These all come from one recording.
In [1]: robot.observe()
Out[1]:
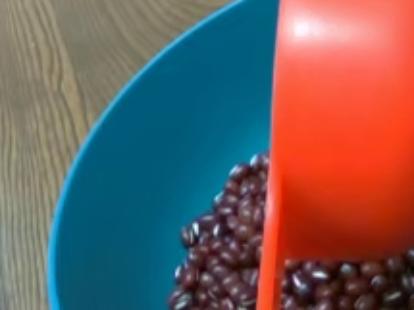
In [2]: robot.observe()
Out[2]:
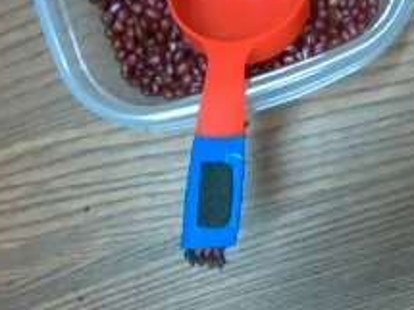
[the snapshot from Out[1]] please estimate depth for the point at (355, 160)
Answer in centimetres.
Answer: 9.4 cm
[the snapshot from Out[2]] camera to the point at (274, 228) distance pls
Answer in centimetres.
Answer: 33.6 cm
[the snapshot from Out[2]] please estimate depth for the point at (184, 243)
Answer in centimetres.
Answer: 24.5 cm
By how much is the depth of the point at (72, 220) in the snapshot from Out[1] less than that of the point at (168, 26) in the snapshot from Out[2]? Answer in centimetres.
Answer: 11.9 cm
